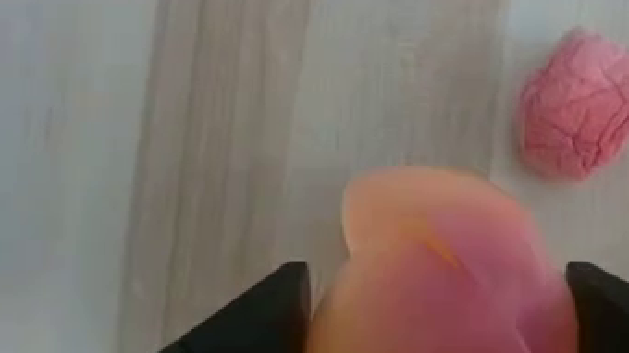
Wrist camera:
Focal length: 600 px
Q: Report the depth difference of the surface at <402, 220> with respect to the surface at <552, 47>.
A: -0.039 m
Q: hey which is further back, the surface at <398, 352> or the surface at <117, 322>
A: the surface at <117, 322>
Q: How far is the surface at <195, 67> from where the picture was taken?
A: 0.137 m
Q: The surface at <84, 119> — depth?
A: 0.136 m
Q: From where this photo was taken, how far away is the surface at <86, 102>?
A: 0.137 m
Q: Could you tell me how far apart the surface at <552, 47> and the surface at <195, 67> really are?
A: 0.080 m
